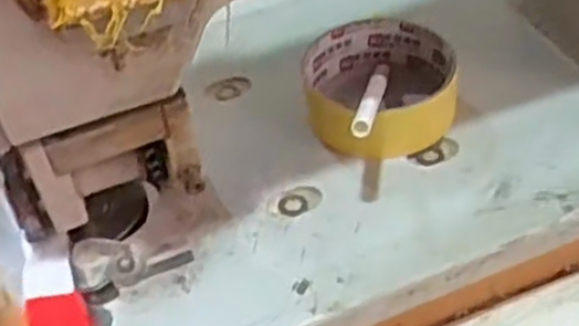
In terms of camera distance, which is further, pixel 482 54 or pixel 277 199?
pixel 482 54

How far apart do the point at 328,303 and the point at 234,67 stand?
0.18 meters

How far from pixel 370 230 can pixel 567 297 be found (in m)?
0.11

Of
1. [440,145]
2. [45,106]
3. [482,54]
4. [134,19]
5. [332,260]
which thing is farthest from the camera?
[482,54]

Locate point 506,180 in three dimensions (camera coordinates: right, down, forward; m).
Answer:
(0.105, 0.009, 0.406)

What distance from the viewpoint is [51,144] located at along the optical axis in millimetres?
345

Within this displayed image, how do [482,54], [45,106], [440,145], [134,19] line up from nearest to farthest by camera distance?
[134,19] < [45,106] < [440,145] < [482,54]

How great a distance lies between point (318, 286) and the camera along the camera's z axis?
1.214 feet

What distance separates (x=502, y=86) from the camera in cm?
46.0

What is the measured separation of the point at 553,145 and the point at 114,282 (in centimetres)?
22.3

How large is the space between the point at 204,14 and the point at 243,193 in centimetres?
12.2

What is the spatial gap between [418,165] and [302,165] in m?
0.06

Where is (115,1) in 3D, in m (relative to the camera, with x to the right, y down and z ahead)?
(-0.058, -0.054, 0.287)

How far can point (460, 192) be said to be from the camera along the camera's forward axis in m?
0.40

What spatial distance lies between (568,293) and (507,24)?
6.52 inches

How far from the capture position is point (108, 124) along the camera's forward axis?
0.35 metres

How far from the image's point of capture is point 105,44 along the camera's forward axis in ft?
0.95

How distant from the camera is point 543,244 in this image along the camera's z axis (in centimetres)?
39.0

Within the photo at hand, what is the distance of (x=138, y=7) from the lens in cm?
29.1

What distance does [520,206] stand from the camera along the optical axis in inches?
15.44

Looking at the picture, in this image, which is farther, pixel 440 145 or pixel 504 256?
pixel 440 145

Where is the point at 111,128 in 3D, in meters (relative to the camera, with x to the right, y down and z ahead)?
(-0.073, -0.014, 0.350)
